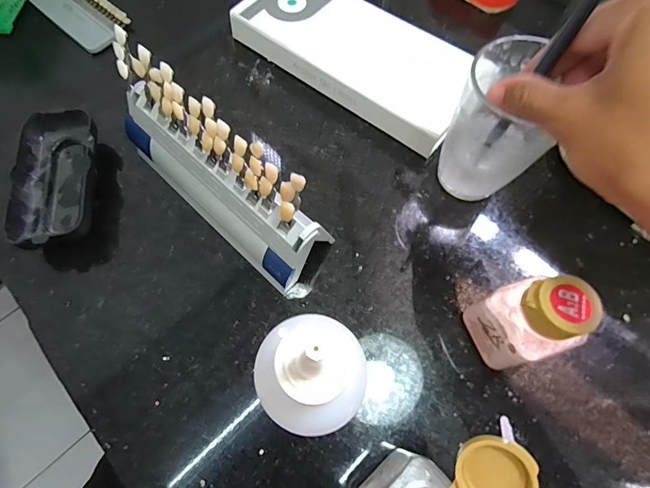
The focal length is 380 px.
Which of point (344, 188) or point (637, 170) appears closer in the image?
point (637, 170)

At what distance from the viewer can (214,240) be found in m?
0.267

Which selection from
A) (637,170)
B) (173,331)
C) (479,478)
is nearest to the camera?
(637,170)

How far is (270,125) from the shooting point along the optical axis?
12.33 inches

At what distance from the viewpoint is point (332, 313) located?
251mm

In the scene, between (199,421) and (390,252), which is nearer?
(199,421)

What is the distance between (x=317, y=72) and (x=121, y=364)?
264 mm

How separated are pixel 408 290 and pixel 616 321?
0.449 feet

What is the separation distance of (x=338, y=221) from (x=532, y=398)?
165 mm

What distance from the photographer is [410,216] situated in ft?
0.929

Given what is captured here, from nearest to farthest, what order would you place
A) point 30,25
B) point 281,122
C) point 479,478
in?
point 479,478 < point 281,122 < point 30,25

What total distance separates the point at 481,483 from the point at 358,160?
221 millimetres

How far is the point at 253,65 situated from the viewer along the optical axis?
0.340m

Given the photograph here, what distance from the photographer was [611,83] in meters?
0.152

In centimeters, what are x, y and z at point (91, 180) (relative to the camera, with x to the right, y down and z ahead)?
(-16.9, -4.6, 25.8)

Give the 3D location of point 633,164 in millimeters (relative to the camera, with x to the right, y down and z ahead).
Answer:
(108, -28, 139)

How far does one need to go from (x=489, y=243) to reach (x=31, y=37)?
568mm

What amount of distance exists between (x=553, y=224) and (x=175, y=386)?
0.289 meters

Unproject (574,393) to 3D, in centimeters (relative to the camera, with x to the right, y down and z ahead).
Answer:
(15.0, 9.0, 23.9)

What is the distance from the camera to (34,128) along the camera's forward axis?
0.889 ft

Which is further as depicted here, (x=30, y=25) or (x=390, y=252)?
(x=30, y=25)

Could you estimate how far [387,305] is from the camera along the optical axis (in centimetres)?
25.6

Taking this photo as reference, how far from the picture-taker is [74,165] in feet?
0.933
